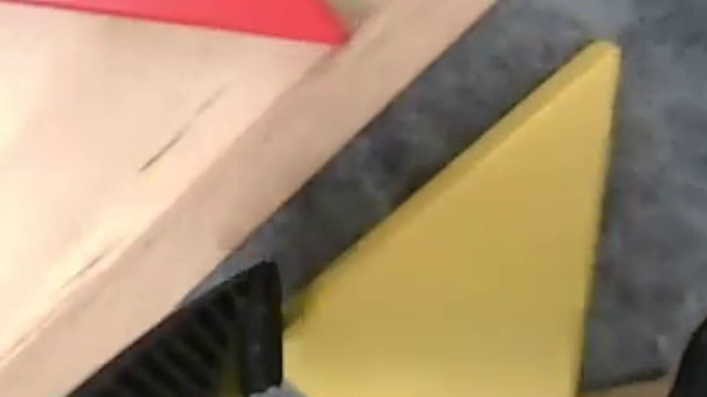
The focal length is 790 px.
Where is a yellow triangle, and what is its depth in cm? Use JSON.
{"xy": [438, 337], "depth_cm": 12.2}
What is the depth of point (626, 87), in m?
0.12
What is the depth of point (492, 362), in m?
0.12
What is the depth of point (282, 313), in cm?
12.5
